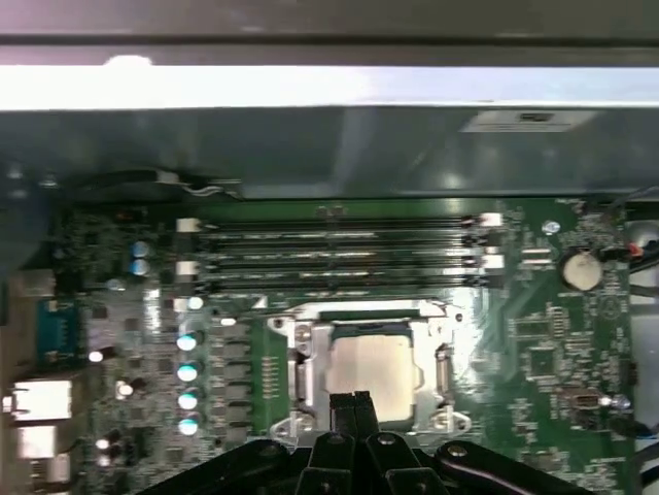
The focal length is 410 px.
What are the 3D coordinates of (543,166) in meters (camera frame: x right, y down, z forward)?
(0.084, -0.033, 0.158)

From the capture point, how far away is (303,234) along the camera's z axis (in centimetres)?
21.1

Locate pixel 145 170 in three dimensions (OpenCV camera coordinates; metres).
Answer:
(-0.071, -0.031, 0.158)

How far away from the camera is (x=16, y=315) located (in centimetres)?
18.0

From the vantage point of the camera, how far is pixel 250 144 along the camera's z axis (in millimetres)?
129

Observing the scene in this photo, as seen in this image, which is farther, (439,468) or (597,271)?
(597,271)

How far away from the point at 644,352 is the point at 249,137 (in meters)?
0.25

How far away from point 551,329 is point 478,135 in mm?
146

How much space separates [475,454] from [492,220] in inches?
4.91

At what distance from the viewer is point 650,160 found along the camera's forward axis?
5.98 inches

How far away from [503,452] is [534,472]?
0.447 feet

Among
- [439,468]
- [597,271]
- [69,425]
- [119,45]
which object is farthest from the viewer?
[597,271]

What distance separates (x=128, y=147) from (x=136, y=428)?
14.8 centimetres

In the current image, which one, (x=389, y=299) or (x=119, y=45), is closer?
(x=119, y=45)

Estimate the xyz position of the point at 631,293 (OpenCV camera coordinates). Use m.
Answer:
(0.177, 0.024, 0.235)

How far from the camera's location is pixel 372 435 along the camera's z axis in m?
0.11

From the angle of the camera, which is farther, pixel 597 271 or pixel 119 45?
pixel 597 271

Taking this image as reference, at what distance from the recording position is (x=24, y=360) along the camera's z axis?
184 millimetres

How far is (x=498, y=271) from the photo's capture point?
20.1 cm

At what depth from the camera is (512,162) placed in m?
0.15

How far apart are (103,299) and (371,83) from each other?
19.3cm

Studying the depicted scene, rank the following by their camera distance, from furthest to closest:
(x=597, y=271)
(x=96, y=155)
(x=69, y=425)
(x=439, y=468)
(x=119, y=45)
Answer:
(x=597, y=271), (x=69, y=425), (x=96, y=155), (x=439, y=468), (x=119, y=45)

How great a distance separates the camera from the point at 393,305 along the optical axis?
211 millimetres
